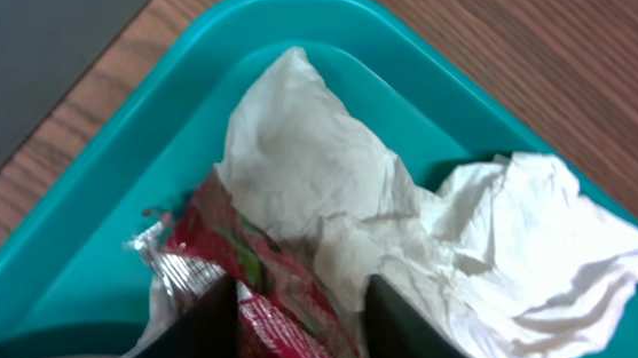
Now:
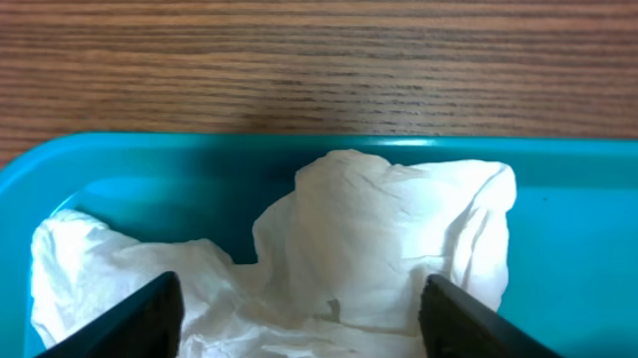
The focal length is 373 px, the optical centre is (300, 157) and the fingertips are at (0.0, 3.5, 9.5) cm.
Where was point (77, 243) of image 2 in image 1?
[306, 82]
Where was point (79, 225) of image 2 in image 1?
[308, 69]
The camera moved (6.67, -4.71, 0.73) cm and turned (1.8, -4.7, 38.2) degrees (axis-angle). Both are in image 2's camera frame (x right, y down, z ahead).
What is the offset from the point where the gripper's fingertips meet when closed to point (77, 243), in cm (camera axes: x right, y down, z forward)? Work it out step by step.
Same point in image 1: (306, 82)
Lens distortion: small
With the camera's turn undone = (306, 82) rotated by (-1.8, 4.7, -38.2) degrees = (291, 96)
Disparity in x = 291 - 77 = 214 px
Pixels from centre = 291 - 300 = -9 px
Depth = (focal length * move right - pixels from centre * move ahead) / disparity = (373 * 6.67 - (-9) * 0.73) / 214 = (2487.91 - (-6.57)) / 214 = 2494.48 / 214 = 11.7 cm
Right of the camera = (x - centre x) * depth / focal length = (77 - 300) * 11.7 / 373 = -7.0 cm
Down from the camera = (y - centre y) * depth / focal length = (243 - 157) * 11.7 / 373 = 2.7 cm
Offset = (right, down, depth) - fingertips = (-7.0, 2.7, 11.7) - (0.0, 3.5, 9.5) = (-7.0, -0.8, 2.2) cm
Is that point where the fingertips would close? no
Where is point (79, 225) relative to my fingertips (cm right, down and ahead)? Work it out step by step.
Same point in image 1: (308, 69)
Lens distortion: small
With the camera's turn undone = (308, 69) rotated by (-1.8, 4.7, -38.2) degrees = (284, 85)
Disparity in x = 284 - 79 = 205 px
Pixels from centre = 284 - 300 = -16 px
Depth = (focal length * move right - pixels from centre * move ahead) / disparity = (373 * 6.67 - (-16) * 0.73) / 205 = (2487.91 - (-11.68)) / 205 = 2499.59 / 205 = 12.2 cm
Right of the camera = (x - centre x) * depth / focal length = (79 - 300) * 12.2 / 373 = -7.2 cm
Down from the camera = (y - centre y) * depth / focal length = (225 - 157) * 12.2 / 373 = 2.2 cm
Offset = (right, down, depth) - fingertips = (-7.2, 2.2, 12.2) - (0.0, 3.5, 9.5) = (-7.2, -1.3, 2.7) cm
Is that point where the fingertips would close? no
